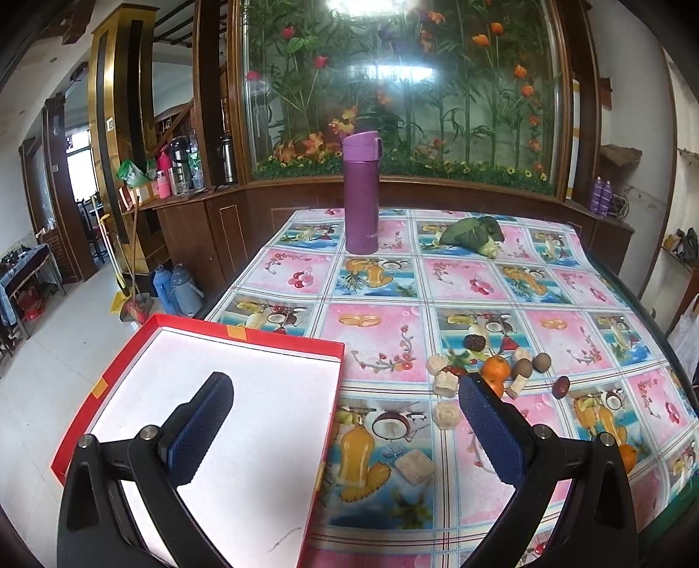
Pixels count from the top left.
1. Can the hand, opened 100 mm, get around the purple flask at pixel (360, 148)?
Yes
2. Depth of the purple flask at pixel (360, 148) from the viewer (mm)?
390 mm
